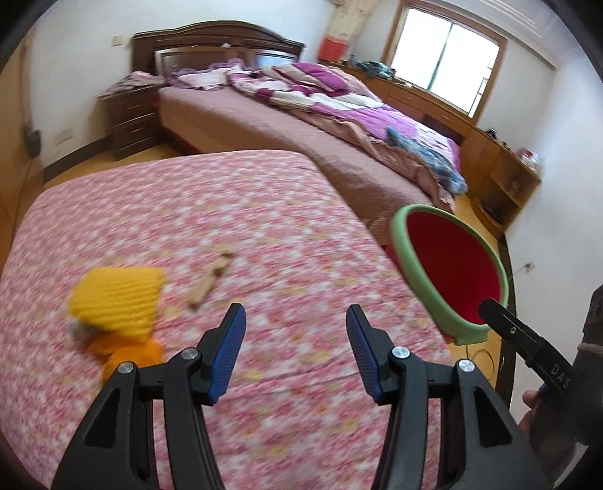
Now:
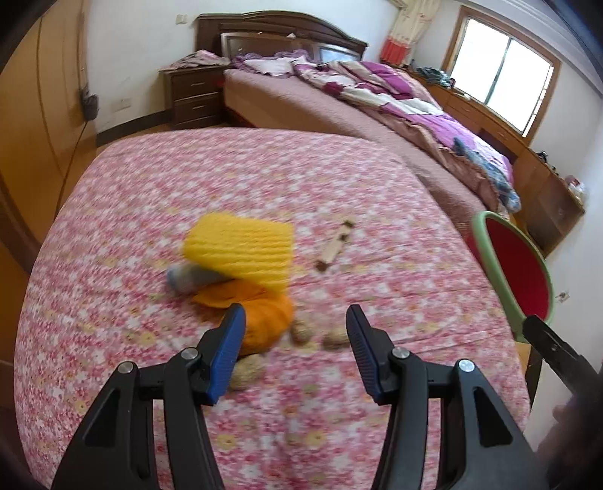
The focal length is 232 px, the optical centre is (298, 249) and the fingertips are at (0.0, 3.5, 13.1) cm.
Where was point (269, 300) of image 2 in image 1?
[137, 346]
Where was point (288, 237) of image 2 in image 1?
[150, 285]
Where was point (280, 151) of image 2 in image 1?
[176, 182]
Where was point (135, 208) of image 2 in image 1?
[53, 263]
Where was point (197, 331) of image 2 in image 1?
[98, 373]
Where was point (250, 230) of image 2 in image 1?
[119, 282]
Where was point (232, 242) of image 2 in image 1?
[102, 298]
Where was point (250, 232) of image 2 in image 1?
[118, 285]
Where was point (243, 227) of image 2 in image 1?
[114, 280]
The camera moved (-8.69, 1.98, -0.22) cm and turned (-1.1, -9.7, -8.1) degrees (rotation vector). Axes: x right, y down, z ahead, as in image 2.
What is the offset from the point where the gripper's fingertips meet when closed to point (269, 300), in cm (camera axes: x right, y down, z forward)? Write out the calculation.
Match in image 1: (137, 346)
Lens distortion: too large to triangulate
Estimated depth ≈ 15.3 cm
Right of the camera = (x − centre x) × depth ÷ focal length = (269 − 298) × 15.3 ÷ 232 = -1.9 cm
Down from the camera = (y − centre y) × depth ÷ focal length = (300 − 249) × 15.3 ÷ 232 = 3.4 cm
Offset = (right, down, depth) − fingertips = (-1.9, 3.4, 15.3) − (0.0, 3.5, 13.1) = (-1.9, -0.1, 2.2) cm
Would the fingertips close on that exact spot? no
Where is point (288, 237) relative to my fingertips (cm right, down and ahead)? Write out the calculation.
Match in image 1: (150, 285)
Lens distortion: too large to triangulate
Estimated depth ≈ 18.1 cm
Right of the camera = (x − centre x) × depth ÷ focal length = (288 − 298) × 18.1 ÷ 232 = -0.8 cm
Down from the camera = (y − centre y) × depth ÷ focal length = (237 − 249) × 18.1 ÷ 232 = -0.9 cm
Offset = (right, down, depth) − fingertips = (-0.8, -0.9, 18.1) − (0.0, 3.5, 13.1) = (-0.8, -4.4, 5.0) cm
Would the fingertips close on that exact spot? no
